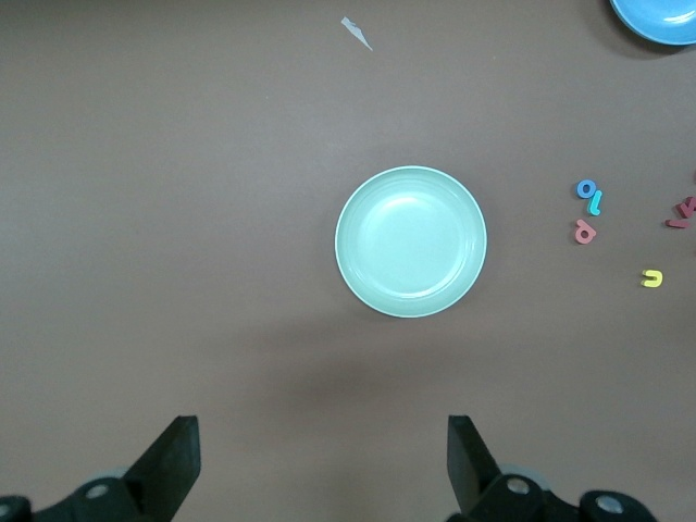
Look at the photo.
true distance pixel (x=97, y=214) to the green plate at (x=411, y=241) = 0.423 m.
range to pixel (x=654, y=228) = 0.573 m.
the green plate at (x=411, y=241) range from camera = 0.565 m.
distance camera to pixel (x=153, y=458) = 0.120 m.
